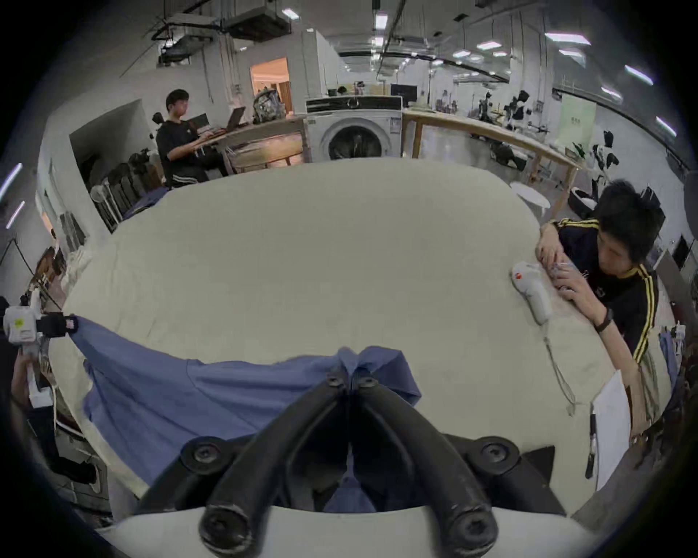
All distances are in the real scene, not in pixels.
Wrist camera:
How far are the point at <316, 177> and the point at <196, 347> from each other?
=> approximately 62.7 cm
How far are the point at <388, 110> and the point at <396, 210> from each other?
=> approximately 95.5 cm
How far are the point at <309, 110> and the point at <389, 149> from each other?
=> approximately 57.2 cm
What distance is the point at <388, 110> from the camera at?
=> approximately 95.1 cm
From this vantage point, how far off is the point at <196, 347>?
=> approximately 27.3 cm
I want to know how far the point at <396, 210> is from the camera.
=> approximately 49.1 cm
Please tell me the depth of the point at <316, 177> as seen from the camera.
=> approximately 66.3 cm
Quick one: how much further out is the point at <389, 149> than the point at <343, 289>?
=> approximately 82.5 cm
